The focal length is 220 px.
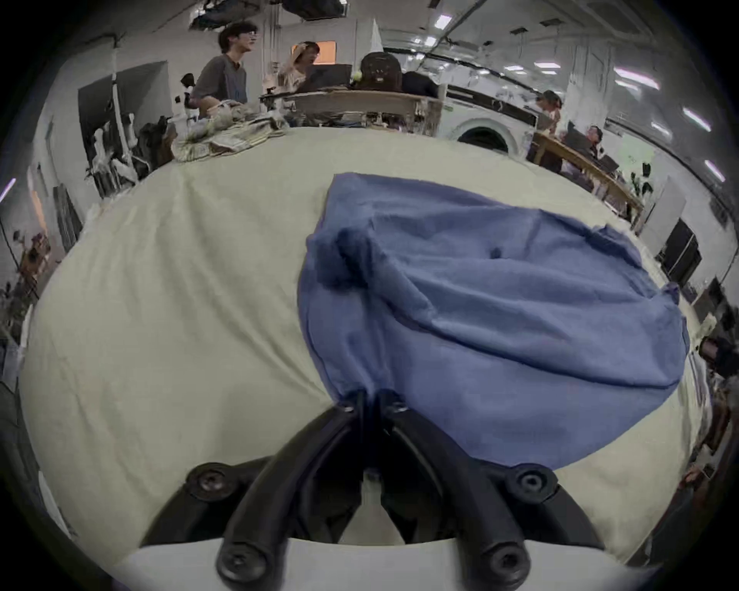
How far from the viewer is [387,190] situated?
0.207m

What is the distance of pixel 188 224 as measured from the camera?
0.591 ft

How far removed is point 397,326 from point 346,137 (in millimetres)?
545

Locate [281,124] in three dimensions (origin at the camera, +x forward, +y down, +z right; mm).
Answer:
(495, -518, -265)

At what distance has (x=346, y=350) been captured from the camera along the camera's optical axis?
5.41 inches

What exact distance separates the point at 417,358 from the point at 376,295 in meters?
0.057

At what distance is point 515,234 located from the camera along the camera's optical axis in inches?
7.67

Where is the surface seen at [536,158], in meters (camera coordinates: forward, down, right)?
(0.946, -0.880, 1.067)

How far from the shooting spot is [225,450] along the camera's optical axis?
0.234ft

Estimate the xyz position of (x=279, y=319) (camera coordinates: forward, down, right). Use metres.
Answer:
(0.119, 0.014, -0.052)

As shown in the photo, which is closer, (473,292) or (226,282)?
(226,282)

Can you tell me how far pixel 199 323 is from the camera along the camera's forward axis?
11.1 cm

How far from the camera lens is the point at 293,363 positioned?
0.106m

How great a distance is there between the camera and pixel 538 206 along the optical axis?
0.936 ft

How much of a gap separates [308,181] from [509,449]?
0.326 m

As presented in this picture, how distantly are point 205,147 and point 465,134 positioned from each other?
123.0 centimetres

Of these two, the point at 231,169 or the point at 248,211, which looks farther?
the point at 231,169

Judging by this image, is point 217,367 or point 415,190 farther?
point 415,190

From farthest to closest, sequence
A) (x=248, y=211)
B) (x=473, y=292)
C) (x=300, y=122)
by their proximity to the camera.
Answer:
(x=300, y=122)
(x=248, y=211)
(x=473, y=292)

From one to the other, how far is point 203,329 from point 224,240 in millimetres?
91

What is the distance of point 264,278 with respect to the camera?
0.138m

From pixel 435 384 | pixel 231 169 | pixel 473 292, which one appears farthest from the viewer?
pixel 231 169

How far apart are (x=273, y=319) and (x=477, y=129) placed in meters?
1.389
